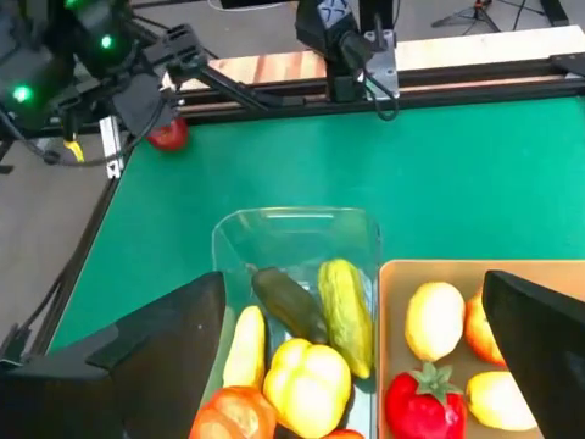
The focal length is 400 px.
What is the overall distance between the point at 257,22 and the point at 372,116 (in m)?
2.126

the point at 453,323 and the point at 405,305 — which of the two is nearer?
the point at 453,323

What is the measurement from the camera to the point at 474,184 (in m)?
0.506

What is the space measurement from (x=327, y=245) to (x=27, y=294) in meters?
1.633

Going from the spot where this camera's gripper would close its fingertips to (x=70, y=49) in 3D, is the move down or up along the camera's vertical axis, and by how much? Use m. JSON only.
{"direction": "up", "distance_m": 0.174}

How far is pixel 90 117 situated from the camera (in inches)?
18.32

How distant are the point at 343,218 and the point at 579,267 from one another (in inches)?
9.18

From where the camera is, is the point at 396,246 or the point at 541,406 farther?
the point at 396,246

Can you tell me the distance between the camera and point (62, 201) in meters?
1.900

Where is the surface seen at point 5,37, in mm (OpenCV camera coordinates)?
(-236, -150, 343)

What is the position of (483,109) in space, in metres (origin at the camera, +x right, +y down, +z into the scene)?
(0.292, -0.169, 0.581)

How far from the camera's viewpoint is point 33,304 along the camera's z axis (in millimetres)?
1598

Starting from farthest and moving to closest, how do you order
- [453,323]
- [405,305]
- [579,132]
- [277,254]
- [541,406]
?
[579,132], [277,254], [405,305], [453,323], [541,406]

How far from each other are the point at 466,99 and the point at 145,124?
0.459 metres

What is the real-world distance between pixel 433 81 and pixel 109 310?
57.8 centimetres

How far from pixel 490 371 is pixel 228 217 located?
30.1cm

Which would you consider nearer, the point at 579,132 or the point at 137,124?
the point at 137,124

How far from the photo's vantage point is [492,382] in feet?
1.082

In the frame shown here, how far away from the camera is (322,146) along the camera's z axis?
59.8cm

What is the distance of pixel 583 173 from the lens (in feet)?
1.578

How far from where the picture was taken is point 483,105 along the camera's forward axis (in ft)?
1.916

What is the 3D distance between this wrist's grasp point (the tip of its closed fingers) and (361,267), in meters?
0.330

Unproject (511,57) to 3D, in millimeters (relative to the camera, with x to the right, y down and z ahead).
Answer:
(362, -268, 622)

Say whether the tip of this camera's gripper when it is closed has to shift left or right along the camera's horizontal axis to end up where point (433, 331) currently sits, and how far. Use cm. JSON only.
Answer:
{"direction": "right", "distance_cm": 11.4}

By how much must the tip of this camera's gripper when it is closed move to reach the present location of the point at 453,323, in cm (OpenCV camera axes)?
(13.4, 8.0, 25.5)

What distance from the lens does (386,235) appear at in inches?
19.20

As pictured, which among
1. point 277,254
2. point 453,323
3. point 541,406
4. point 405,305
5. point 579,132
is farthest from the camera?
point 579,132
